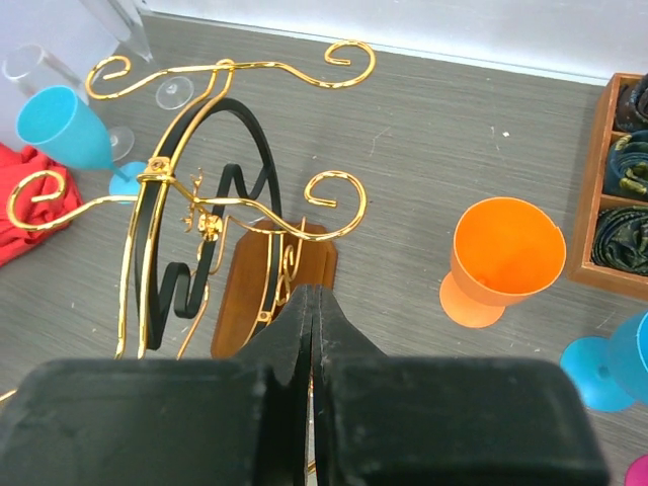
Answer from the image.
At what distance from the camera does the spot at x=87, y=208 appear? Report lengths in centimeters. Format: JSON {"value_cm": 27.7}
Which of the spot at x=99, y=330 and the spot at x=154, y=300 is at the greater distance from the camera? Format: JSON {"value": "spot at x=99, y=330"}
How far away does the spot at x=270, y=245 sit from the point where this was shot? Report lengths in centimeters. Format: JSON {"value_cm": 49.3}
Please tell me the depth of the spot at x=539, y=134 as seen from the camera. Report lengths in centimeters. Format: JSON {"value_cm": 51.9}
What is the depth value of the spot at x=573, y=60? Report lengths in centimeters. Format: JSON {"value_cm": 53.8}
